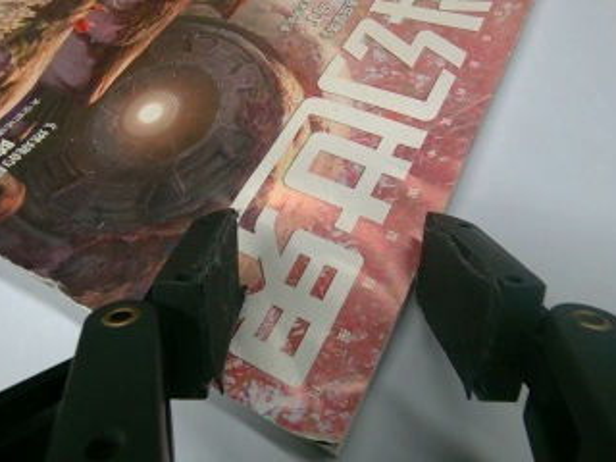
1. Work out how far the magazine at (312, 193) is from pixel (351, 93). Answer in metres. Roughly is fine.
About 0.05 meters, straight-line.
2. So how far away from us is the magazine at (312, 193) in this picture in metres? Roughly is fine.
I'd say 0.11 meters.
3. Check whether the distance from the camera to pixel (351, 93) exceeds 0.11 meters. (yes/no)
Yes
4. Which is closer to where the photo was taken from, pixel (272, 401) or pixel (285, 102)?
Pixel (272, 401).
5. Depth reading at pixel (489, 212) in metres? Roughly is fine.
Somewhere near 0.12 meters.
